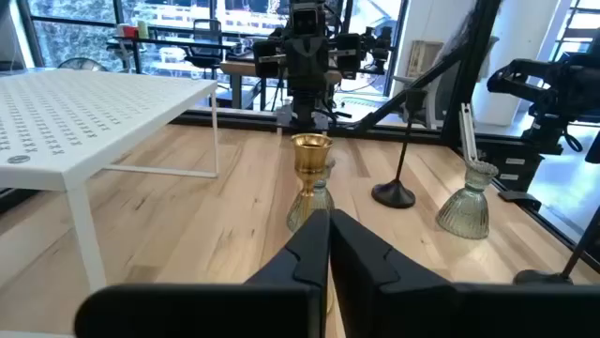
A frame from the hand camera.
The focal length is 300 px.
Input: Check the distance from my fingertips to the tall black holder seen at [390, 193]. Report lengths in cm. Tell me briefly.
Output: That's about 40.1 centimetres.
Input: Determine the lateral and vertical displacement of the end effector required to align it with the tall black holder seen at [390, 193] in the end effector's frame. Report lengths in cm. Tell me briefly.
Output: The gripper should go 13.0 centimetres right and 14.4 centimetres down.
